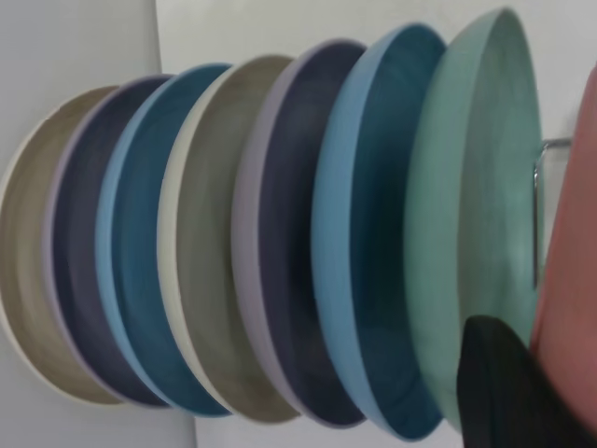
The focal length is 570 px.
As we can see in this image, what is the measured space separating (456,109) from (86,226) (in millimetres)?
172

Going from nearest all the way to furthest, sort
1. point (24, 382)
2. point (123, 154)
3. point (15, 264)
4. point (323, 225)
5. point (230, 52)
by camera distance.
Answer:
point (323, 225) → point (123, 154) → point (15, 264) → point (24, 382) → point (230, 52)

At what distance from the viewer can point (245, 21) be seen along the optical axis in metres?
0.437

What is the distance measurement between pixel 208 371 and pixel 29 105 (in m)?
0.213

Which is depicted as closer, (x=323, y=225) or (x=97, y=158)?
(x=323, y=225)

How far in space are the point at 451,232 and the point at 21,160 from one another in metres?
0.219

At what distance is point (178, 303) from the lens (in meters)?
0.232

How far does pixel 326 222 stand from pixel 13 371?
0.233 meters

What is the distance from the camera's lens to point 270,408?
0.270 metres

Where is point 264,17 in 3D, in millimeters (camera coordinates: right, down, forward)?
(-30, -160, 431)

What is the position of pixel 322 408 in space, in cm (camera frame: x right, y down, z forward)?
(0.7, 7.6, 24.6)

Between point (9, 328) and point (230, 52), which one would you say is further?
point (230, 52)

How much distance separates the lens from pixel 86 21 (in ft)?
1.277

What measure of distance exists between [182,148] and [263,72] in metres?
0.066

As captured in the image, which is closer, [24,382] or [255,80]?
[255,80]

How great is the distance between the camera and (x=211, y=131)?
0.807ft

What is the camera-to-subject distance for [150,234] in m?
0.254

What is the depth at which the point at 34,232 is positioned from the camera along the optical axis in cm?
29.5

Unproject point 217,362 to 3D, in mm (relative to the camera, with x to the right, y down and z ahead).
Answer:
(-37, 57, 246)

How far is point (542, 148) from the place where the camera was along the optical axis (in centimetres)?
34.4

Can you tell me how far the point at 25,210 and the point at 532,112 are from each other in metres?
0.276

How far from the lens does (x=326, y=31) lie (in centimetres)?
41.2

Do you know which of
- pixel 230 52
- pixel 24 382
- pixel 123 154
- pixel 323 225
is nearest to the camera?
pixel 323 225
